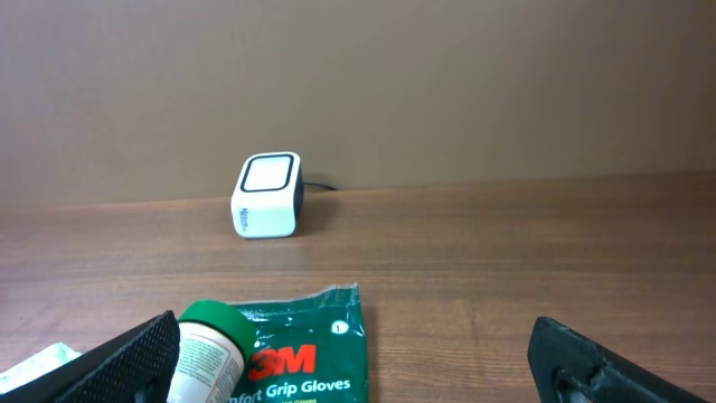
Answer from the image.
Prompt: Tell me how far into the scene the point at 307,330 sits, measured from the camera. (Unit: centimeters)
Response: Roughly 32.9cm

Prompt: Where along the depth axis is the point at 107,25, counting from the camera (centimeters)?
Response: Roughly 55.0cm

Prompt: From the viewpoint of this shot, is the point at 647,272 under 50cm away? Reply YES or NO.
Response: YES

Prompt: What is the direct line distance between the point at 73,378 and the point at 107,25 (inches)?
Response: Roughly 26.0in

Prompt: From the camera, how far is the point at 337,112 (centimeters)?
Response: Roughly 58.5cm

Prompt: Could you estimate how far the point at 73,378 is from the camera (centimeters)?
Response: Roughly 6.2cm

